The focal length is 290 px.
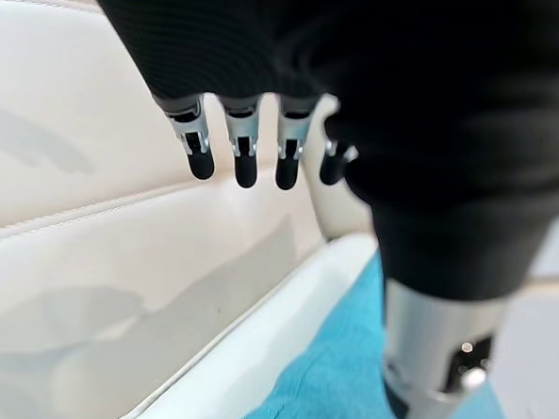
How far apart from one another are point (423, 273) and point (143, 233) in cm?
32.7

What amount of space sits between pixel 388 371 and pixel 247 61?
94 mm

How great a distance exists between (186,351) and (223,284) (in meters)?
0.094

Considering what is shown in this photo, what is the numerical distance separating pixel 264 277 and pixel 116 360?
224 mm

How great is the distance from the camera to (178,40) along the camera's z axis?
0.238ft

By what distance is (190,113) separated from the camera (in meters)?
0.135

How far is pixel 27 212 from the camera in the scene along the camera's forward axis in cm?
26.5

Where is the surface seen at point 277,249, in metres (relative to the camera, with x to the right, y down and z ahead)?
(-0.003, 0.069, 0.496)

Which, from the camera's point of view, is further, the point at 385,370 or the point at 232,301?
the point at 232,301

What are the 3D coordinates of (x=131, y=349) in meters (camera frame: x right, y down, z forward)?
(-0.150, 0.143, 0.298)

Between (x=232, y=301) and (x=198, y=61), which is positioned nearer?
(x=198, y=61)

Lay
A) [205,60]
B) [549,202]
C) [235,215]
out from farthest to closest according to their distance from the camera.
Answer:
[235,215] > [205,60] > [549,202]

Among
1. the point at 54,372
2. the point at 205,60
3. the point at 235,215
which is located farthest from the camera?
the point at 235,215

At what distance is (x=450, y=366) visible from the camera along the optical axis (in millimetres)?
72

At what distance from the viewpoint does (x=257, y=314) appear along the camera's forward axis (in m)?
0.380

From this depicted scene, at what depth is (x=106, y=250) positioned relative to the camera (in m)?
0.302

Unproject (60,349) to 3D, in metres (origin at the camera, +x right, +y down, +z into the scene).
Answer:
(-0.190, 0.123, 0.257)

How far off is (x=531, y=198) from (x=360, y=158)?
0.031 m

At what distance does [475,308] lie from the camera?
6.2 cm

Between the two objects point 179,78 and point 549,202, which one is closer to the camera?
point 549,202

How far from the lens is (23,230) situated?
260mm

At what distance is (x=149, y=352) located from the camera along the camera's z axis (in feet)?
1.014

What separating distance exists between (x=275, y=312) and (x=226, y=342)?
7.1cm
